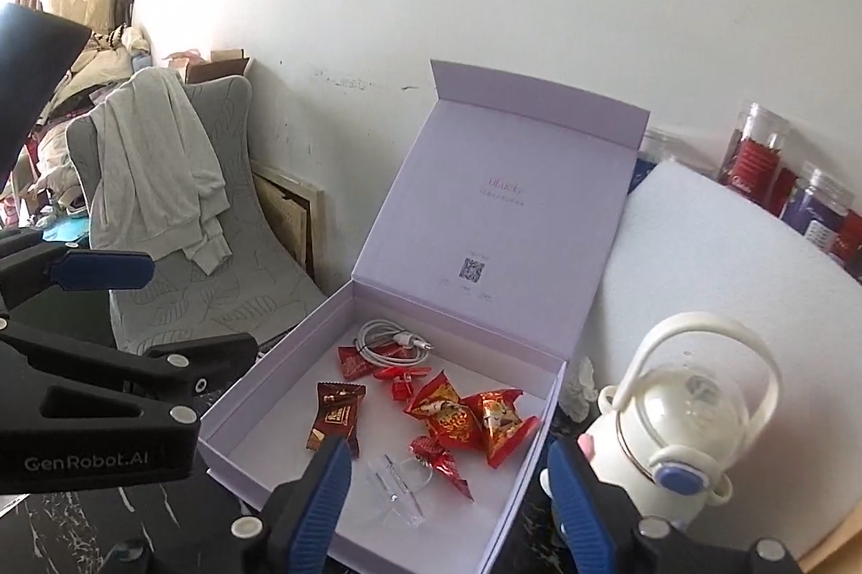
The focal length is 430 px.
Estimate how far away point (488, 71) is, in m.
0.36
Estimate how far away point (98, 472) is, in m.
0.07
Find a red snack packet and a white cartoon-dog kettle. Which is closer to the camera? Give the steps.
Red snack packet: at (494, 407), depth ≈ 34.1 cm
White cartoon-dog kettle: at (671, 432), depth ≈ 19.5 cm
Compare the depths: 19.5 < 34.1
Answer: white cartoon-dog kettle
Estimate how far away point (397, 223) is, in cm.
40.9
